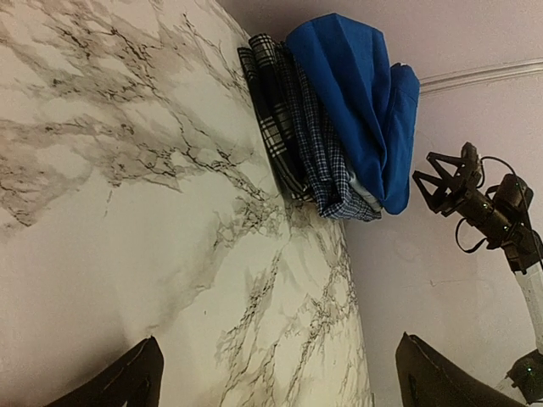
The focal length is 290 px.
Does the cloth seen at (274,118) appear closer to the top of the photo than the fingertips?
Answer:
yes
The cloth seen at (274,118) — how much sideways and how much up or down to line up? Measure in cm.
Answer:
0.4 centimeters left and 5.3 centimeters up
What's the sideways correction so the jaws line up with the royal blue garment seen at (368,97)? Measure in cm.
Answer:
8.8 centimeters right
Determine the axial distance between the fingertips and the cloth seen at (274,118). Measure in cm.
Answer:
24.1 centimeters
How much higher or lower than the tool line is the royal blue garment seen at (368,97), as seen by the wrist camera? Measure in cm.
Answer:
8.0 centimeters up
